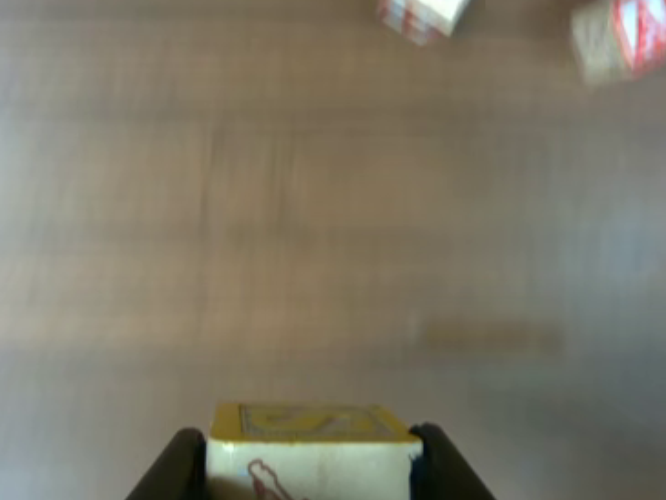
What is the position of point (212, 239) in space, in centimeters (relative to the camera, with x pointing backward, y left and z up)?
(-27.2, 5.6, 0.5)

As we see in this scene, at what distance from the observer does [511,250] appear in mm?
304

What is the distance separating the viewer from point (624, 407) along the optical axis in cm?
33.2

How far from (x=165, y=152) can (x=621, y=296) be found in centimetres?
24.7

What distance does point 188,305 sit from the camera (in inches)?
10.77

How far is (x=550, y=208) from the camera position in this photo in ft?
1.002

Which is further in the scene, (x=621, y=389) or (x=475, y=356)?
(x=621, y=389)

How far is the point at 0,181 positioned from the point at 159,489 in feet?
0.741

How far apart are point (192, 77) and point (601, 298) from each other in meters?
0.236

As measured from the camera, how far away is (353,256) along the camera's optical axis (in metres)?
0.287

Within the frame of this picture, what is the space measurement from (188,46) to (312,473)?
223 mm

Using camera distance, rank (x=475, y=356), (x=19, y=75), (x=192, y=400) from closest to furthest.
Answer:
(x=19, y=75), (x=192, y=400), (x=475, y=356)

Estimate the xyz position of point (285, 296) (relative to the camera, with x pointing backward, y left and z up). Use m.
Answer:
(-0.283, 0.023, -0.022)

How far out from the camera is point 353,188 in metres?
0.283

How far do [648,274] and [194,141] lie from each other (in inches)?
9.73

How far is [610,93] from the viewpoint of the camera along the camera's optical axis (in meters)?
0.303

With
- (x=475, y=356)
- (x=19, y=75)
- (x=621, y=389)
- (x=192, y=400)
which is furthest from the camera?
(x=621, y=389)

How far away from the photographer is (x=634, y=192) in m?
0.314

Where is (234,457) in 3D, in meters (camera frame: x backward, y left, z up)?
(-0.081, 0.014, -0.029)

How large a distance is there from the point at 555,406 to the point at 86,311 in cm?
24.5

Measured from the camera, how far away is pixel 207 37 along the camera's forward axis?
0.260 metres

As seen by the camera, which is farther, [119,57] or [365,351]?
[365,351]

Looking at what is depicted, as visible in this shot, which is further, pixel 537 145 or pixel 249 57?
pixel 537 145
